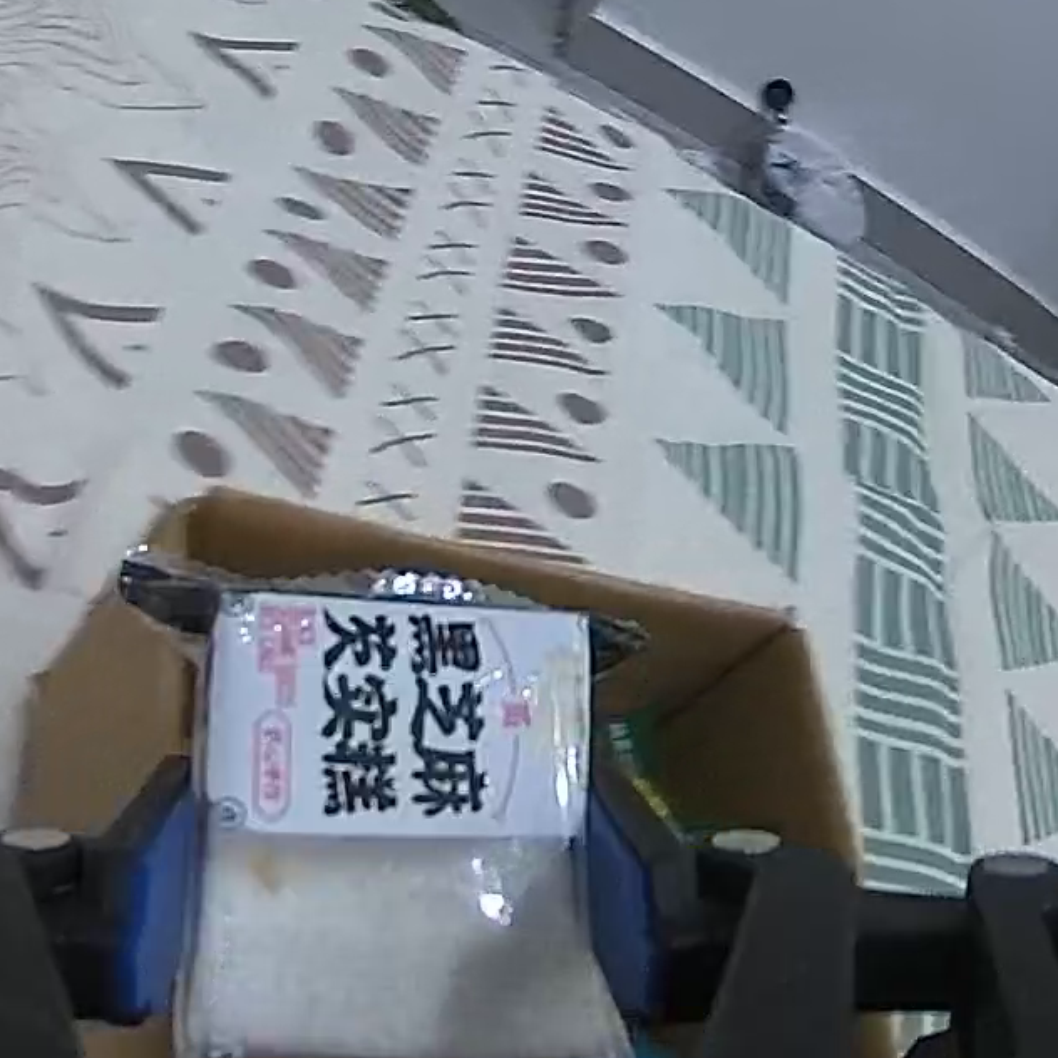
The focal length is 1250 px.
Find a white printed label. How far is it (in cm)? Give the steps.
Position in the image: (347, 713)
Edges: (204, 711), (586, 725)
Apparent size = sqrt((586 - 204)^2 + (725 - 711)^2) = 382 px
Real size ≈ 4.3 cm
Depth = focal length * real size / apparent size = 1250 * 4.3 / 382 = 14.1 cm
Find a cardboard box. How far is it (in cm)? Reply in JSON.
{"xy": [729, 675], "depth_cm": 29.4}
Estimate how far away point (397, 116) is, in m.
0.51
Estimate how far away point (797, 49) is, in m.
1.46
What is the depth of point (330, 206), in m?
0.47
